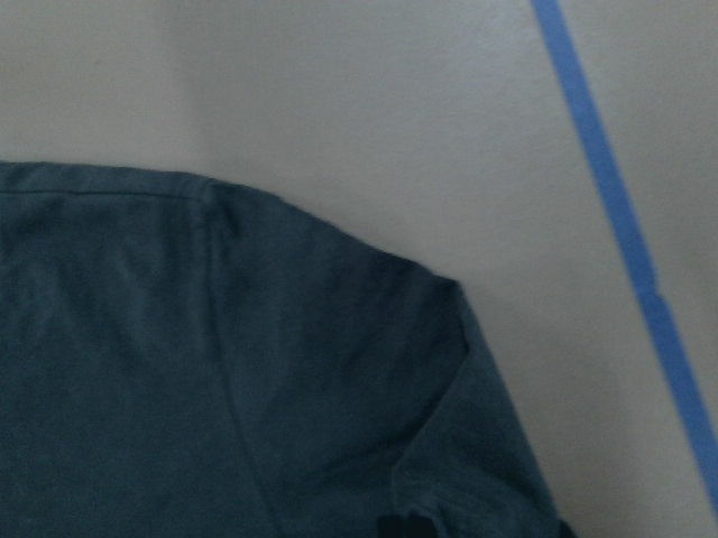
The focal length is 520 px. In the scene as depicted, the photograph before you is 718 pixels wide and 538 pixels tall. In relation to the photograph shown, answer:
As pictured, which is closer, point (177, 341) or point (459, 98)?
point (459, 98)

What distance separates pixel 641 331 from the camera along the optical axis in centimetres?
20.3

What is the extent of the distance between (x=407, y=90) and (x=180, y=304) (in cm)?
14.6

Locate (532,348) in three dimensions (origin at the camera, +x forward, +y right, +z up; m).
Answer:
(0.214, 0.071, -0.033)

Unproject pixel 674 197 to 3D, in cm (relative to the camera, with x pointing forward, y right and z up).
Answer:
(20.2, 12.3, 2.7)

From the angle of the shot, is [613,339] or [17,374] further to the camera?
[17,374]

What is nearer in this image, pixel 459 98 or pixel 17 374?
pixel 459 98

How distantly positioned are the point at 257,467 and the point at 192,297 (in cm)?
8.4

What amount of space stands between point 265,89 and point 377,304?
0.386 ft

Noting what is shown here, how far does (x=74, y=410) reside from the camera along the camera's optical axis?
0.830 feet

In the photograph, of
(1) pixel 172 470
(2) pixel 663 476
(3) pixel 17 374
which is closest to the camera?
(2) pixel 663 476

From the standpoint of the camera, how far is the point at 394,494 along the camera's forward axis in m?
0.20

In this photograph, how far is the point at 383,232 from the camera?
0.23 metres

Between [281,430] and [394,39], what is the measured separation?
183 millimetres

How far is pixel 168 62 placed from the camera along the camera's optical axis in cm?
26.6

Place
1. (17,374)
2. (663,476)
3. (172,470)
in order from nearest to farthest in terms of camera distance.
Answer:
(663,476) < (172,470) < (17,374)

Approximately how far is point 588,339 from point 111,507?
22.7 cm

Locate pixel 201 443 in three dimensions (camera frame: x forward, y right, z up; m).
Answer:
(0.238, -0.073, -0.081)

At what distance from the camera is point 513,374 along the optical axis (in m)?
0.21

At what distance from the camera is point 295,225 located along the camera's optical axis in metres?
0.24

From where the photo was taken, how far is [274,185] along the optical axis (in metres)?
0.25

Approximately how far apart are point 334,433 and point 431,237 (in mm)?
95

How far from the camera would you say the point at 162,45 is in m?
0.27
